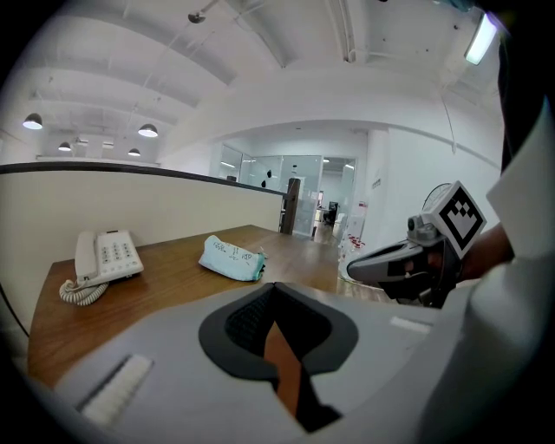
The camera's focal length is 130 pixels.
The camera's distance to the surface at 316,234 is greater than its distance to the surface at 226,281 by 149 inches.
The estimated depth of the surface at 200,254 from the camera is 16 inches.
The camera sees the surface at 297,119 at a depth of 67 inches.
